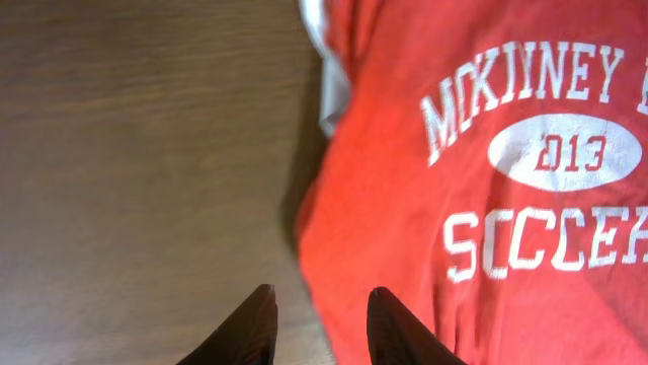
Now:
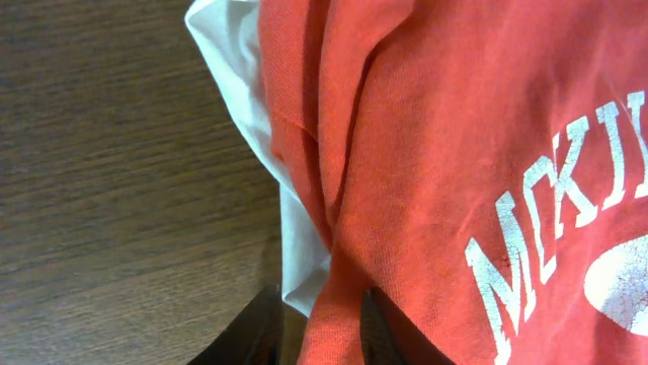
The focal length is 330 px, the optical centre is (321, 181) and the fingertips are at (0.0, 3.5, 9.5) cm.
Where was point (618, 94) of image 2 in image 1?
[518, 39]
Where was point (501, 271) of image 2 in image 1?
[439, 115]
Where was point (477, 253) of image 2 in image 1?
[425, 104]
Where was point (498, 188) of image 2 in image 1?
[443, 74]
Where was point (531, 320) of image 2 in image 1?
[452, 147]
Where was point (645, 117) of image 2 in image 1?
[535, 57]
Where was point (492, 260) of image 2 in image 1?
[434, 108]
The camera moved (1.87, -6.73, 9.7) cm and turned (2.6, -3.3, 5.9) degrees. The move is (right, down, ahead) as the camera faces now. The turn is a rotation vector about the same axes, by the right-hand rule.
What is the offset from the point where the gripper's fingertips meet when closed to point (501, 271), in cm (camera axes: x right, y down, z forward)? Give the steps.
Same point in image 1: (439, 115)
Lens distortion: small
Without the rotation = (439, 115) rotated by (-2.6, 3.3, -5.9) degrees = (453, 116)
Shift in y = 116 − 271 = -155 px
Pixels from centre = 116 − 181 = -65 px
Depth = (focal length × move down − pixels from centre × move ahead) / shift = (330 × (-6.73) − (-65) × 9.7) / (-155) = (-2220.9 − (-630.5)) / (-155) = -1590.4 / (-155) = 10.3 cm
Right of the camera = (x − centre x) × depth / focal length = (501 − 321) × 10.3 / 330 = 5.6 cm
Down from the camera = (y − centre y) × depth / focal length = (271 − 181) × 10.3 / 330 = 2.8 cm
Offset = (right, down, depth) − fingertips = (5.6, 2.8, 10.3) − (0.0, 3.5, 9.5) = (5.6, -0.7, 0.8) cm
Between the fingers? no
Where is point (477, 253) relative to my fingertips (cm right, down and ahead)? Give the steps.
Same point in image 1: (425, 104)
Lens distortion: small
Without the rotation = (425, 104) rotated by (-2.6, 3.3, -5.9) degrees = (437, 107)
Shift in y = 107 − 253 = -146 px
Pixels from centre = 107 − 181 = -74 px
Depth = (focal length × move down − pixels from centre × move ahead) / shift = (330 × (-6.73) − (-74) × 9.7) / (-146) = (-2220.9 − (-717.8)) / (-146) = -1503.1 / (-146) = 10.3 cm
Right of the camera = (x − centre x) × depth / focal length = (477 − 321) × 10.3 / 330 = 4.9 cm
Down from the camera = (y − centre y) × depth / focal length = (253 − 181) × 10.3 / 330 = 2.2 cm
Offset = (right, down, depth) − fingertips = (4.9, 2.2, 10.3) − (0.0, 3.5, 9.5) = (4.9, -1.3, 0.8) cm
Between the fingers? maybe
